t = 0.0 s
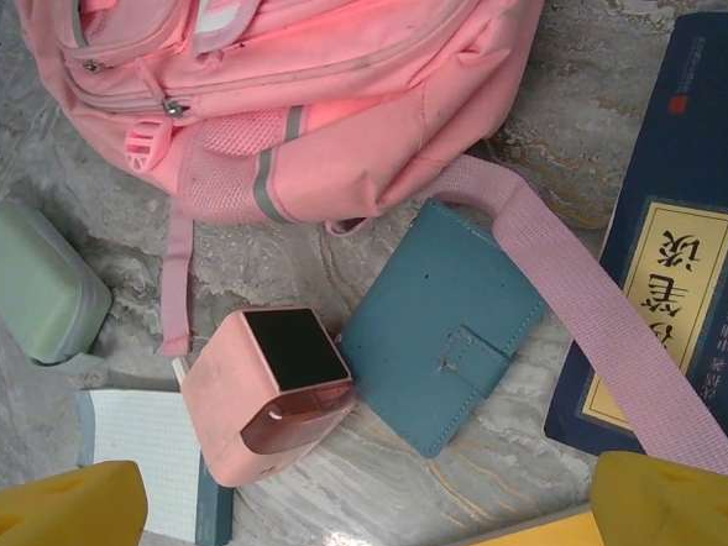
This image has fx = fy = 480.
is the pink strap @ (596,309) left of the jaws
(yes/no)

No

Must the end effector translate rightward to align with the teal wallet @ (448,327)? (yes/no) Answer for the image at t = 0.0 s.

Yes

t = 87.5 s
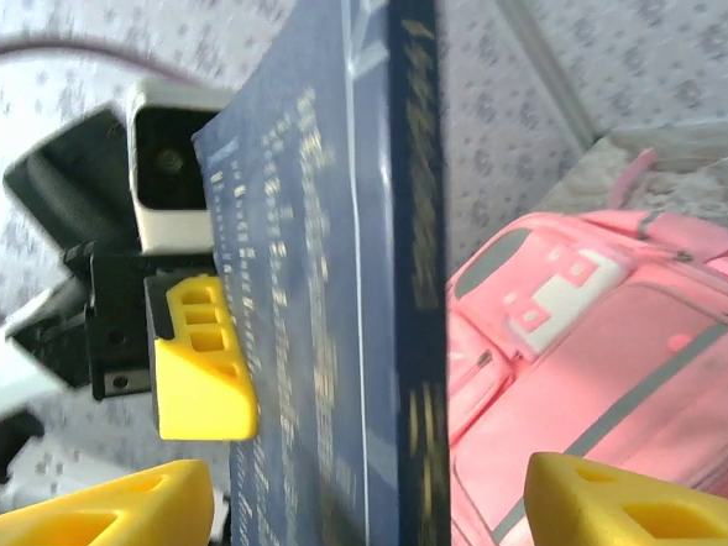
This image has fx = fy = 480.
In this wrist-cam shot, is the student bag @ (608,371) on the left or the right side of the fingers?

It's right for the student bag @ (608,371).

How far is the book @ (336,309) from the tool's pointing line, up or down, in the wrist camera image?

Jog 1.5 inches up.

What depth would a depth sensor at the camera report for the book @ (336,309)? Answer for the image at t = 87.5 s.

I'd say 3.0 inches.

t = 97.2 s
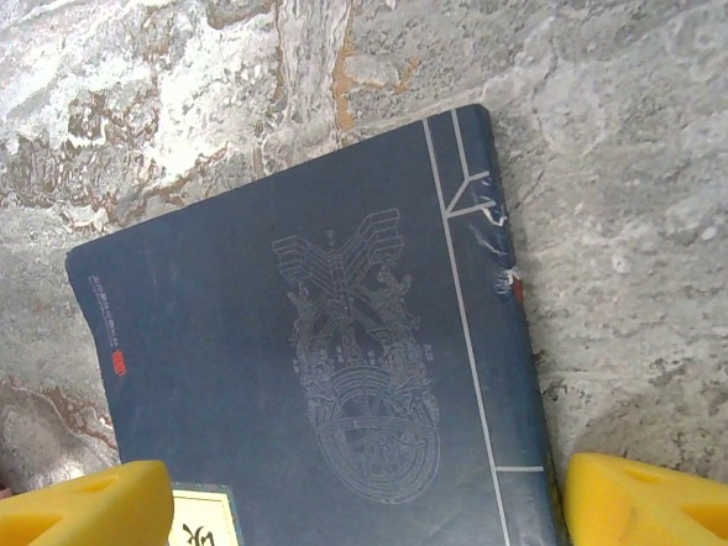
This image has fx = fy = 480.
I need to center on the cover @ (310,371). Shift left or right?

Left for the cover @ (310,371).

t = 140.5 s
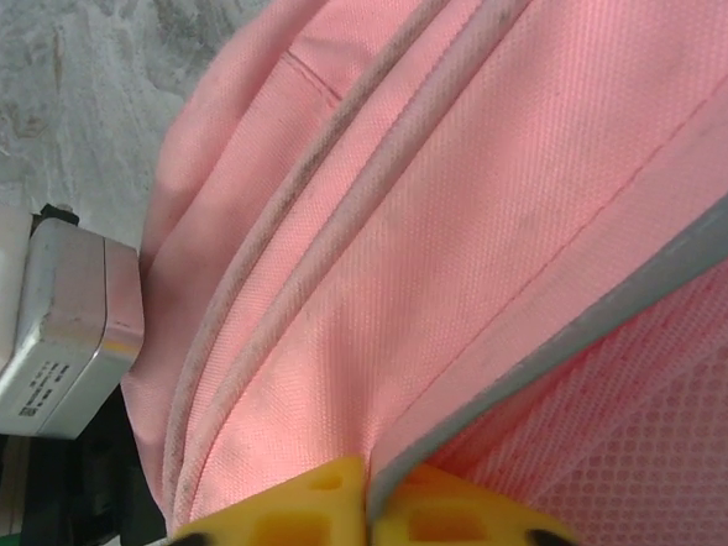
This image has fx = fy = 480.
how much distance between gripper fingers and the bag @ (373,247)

It's 1.8 inches.

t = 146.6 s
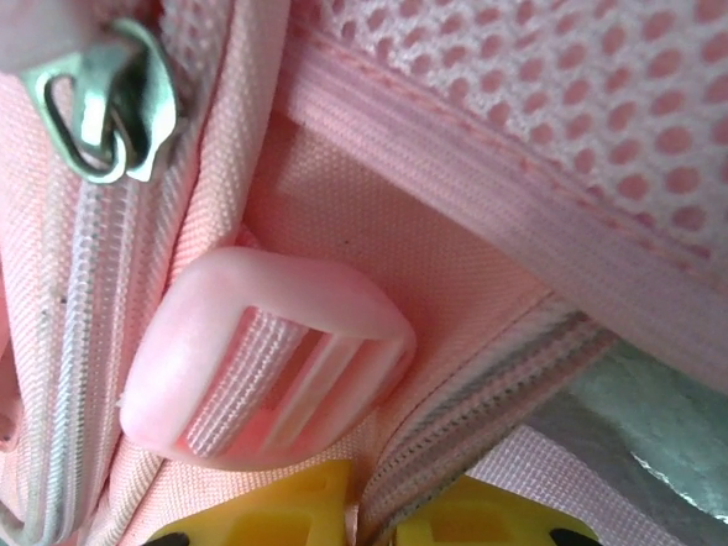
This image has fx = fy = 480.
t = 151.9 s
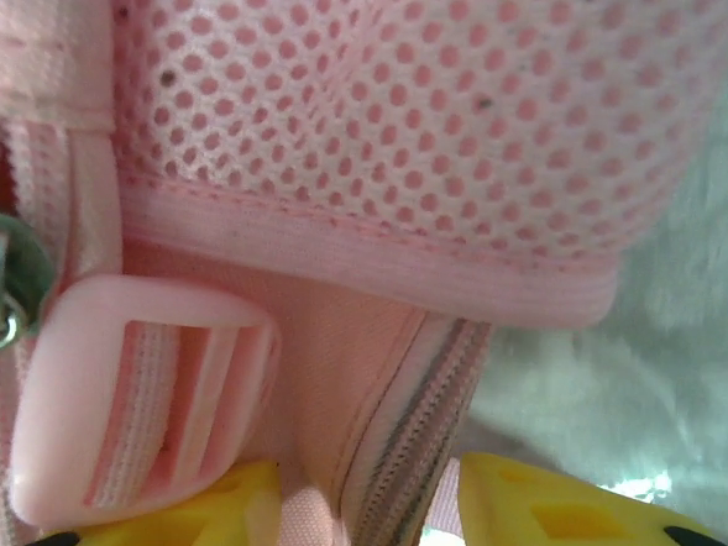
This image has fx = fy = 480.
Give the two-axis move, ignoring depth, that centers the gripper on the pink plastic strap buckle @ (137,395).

1.3 inches left and 1.2 inches up should do it.

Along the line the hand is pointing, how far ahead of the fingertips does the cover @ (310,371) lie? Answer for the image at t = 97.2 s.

1.0 inches along the approach axis.

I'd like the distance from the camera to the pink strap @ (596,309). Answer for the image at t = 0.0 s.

Estimated at 7.2 inches.

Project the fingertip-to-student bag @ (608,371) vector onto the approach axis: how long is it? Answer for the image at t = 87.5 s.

About 8.4 inches along the axis.

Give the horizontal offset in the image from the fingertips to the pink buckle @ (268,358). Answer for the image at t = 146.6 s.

About 0.6 inches left.

